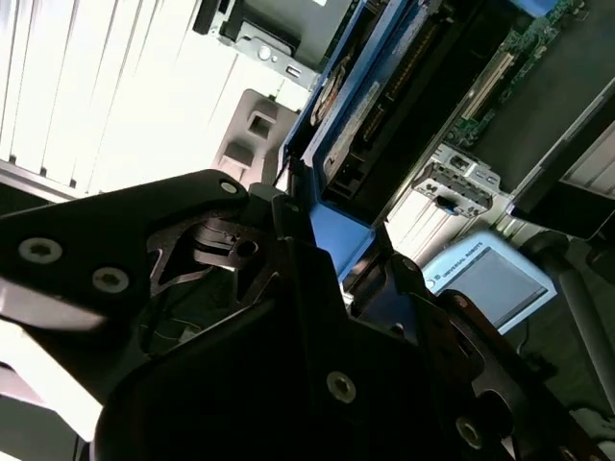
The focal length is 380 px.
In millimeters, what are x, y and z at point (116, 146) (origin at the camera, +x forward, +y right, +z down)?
(511, -256, -111)

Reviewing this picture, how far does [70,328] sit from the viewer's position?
6.2 centimetres

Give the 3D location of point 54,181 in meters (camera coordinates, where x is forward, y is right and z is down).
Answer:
(0.533, -0.356, -0.067)

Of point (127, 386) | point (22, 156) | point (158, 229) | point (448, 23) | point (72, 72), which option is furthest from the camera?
point (22, 156)

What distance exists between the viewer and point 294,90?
18.94 inches

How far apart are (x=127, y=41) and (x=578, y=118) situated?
19.18 inches

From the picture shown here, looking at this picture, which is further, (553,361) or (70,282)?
(553,361)

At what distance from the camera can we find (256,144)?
512 millimetres

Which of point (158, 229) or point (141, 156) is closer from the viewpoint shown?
point (158, 229)

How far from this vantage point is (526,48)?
1.480 ft

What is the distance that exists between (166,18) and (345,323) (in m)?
0.472

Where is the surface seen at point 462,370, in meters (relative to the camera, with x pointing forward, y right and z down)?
(0.086, 0.035, 0.032)

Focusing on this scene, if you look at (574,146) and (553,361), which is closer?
(574,146)

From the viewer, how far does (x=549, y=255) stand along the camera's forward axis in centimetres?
61.1

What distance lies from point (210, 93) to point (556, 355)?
2.240 metres

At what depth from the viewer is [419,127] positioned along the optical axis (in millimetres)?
121

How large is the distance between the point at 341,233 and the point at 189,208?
55 mm

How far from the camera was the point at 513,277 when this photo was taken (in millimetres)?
620

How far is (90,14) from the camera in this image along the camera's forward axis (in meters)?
0.428

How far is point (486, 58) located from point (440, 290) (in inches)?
21.98

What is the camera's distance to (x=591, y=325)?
542 millimetres

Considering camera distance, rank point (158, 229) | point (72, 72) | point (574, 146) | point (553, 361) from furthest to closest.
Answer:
point (553, 361) → point (72, 72) → point (574, 146) → point (158, 229)

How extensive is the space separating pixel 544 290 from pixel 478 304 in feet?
0.369
